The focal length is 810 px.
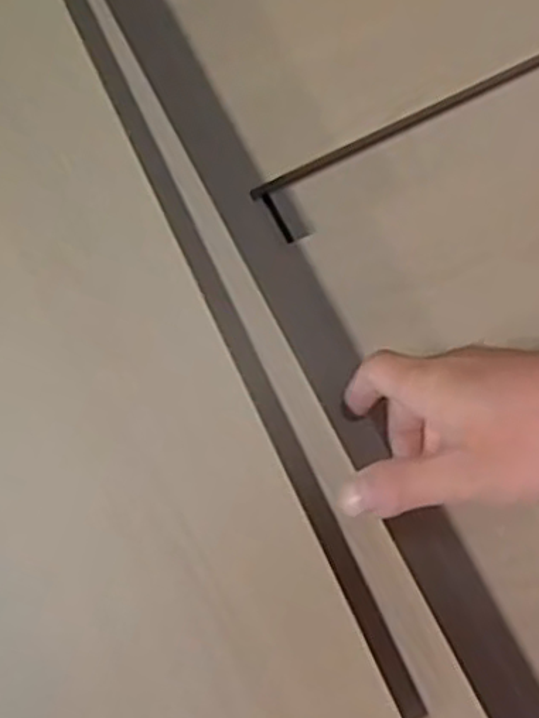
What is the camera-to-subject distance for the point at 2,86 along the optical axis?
0.43 m

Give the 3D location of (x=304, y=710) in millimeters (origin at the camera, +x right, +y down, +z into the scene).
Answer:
(17, 165, 390)

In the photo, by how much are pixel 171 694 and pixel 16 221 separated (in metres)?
0.24

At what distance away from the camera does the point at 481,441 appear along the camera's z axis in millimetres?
342

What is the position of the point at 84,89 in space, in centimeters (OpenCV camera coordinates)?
(-9.9, -14.5, 43.0)

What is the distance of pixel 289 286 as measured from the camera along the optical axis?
1.590ft

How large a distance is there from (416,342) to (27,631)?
0.859 ft

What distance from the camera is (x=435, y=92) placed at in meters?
0.51

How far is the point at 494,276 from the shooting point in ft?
1.62

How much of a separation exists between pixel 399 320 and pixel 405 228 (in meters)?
0.06

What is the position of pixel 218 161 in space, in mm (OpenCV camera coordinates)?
(-31, -120, 485)

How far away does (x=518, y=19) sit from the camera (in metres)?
0.52

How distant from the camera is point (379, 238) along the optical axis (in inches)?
19.64

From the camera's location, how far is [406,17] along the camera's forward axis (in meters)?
0.52

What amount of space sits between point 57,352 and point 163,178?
4.20 inches

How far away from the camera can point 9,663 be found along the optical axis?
377 mm

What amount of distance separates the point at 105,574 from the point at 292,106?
0.985ft
